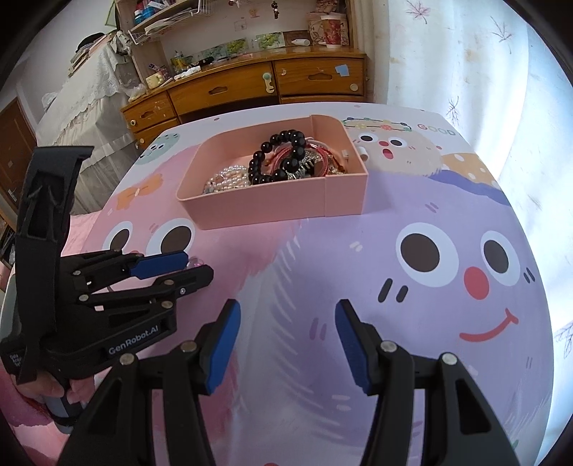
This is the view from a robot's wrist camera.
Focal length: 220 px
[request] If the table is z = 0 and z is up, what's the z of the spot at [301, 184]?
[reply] 4.3 cm
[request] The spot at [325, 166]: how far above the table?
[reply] 2.7 cm
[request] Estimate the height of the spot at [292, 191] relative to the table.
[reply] 3.6 cm
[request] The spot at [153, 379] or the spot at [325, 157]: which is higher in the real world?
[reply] The spot at [153, 379]
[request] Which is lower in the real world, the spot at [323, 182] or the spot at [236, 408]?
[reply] The spot at [236, 408]
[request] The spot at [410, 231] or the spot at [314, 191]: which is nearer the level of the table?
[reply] The spot at [410, 231]
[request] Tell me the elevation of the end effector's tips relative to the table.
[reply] 3.4 cm
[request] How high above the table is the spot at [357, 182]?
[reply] 4.1 cm
